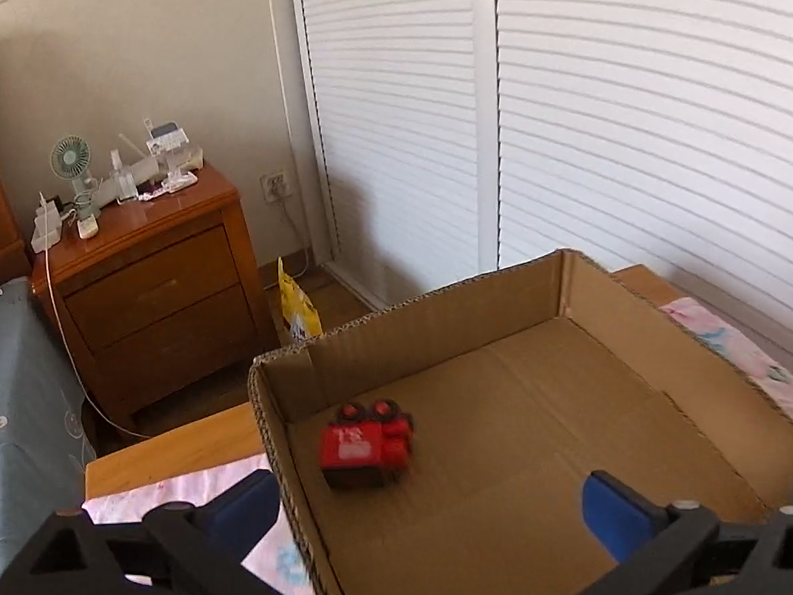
Question: Which of the red toy train and the cardboard box is at the greater distance from the camera?
Answer: the cardboard box

Question: i wonder if the red toy train is wider than 2 cm
Answer: yes

Question: If I'm looking through this camera, how far away is the wooden nightstand at (161, 300) in centimeters?
Answer: ~92.1 cm

